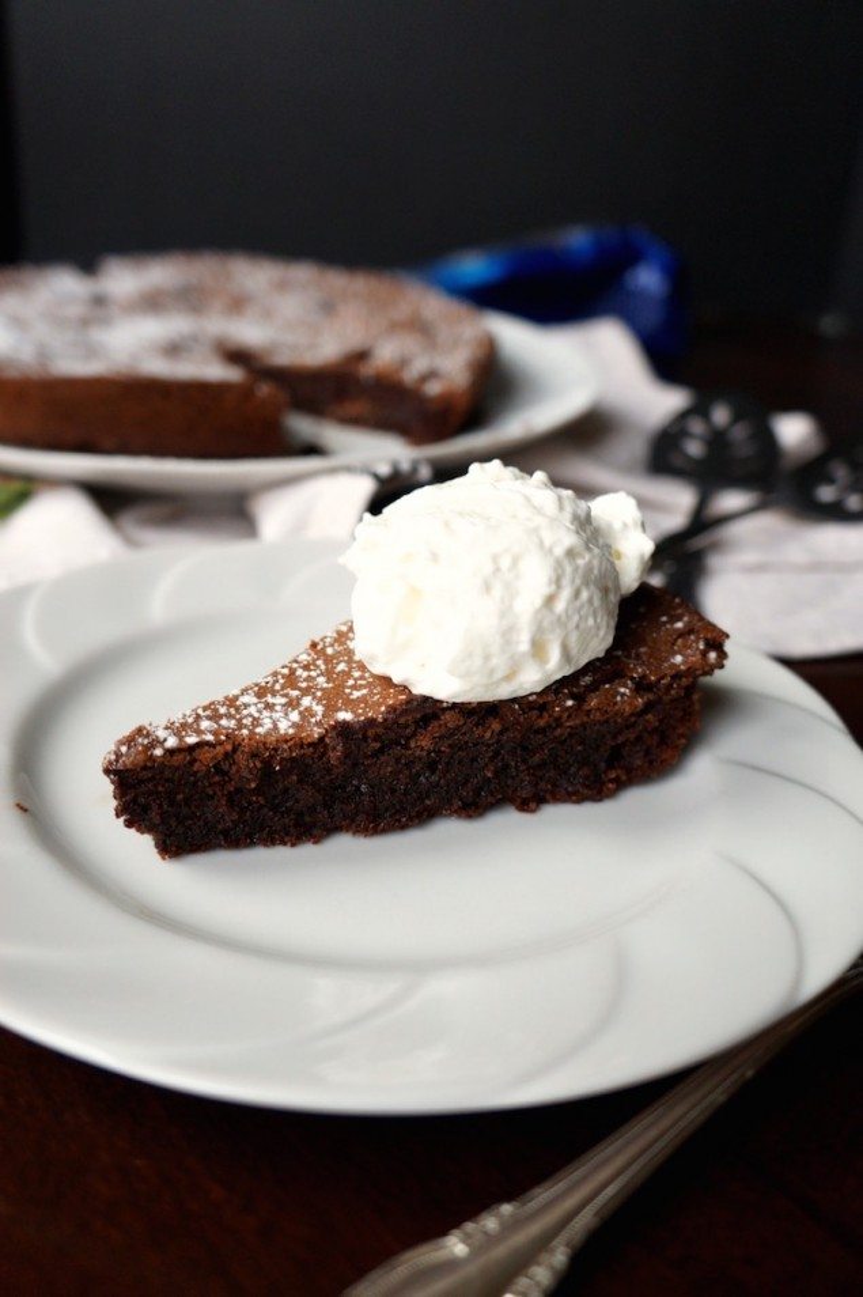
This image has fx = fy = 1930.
how far between the whipped cream dollop located at <491, 582> and the slice of chocolate cake located at <413, 742>

33 millimeters.

Is the spot at pixel <461, 987> in excess of 100 millimeters from the lens?

Yes.

Using depth, how far is the spot at pixel <481, 1001> from the spot at pixel <476, 921>?

28 millimeters.

Say the depth of the spot at pixel <481, 1001>.

300 millimeters.

Give the depth of the slice of chocolate cake located at <413, 742> relative to the camera.

352 millimeters.

